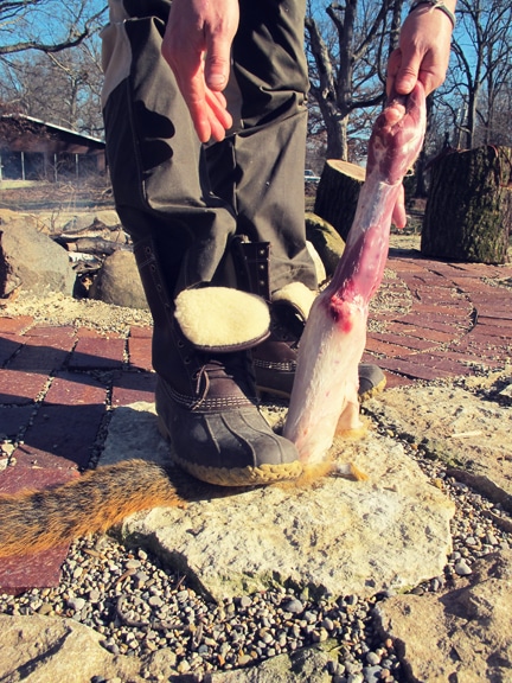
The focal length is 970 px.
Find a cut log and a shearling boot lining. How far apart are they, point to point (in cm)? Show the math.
Cut log: pixel (339, 193), depth ≈ 330.2 cm
Shearling boot lining: pixel (222, 318), depth ≈ 109.1 cm
Offset in the image plane ≈ 57.5 cm
Depth offset = 330.2 - 109.1 = 221.1 cm
Straight-line distance = sqrt(offset in the image plane^2 + depth offset^2) = sqrt(57.5^2 + 221.1^2) = 228.5 cm
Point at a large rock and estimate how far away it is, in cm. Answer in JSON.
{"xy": [298, 524], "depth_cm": 99.3}
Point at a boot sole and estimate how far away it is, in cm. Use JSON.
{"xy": [235, 472], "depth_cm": 102.5}
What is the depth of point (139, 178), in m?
1.108
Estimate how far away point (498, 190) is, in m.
3.228
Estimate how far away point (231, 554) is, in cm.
94.7
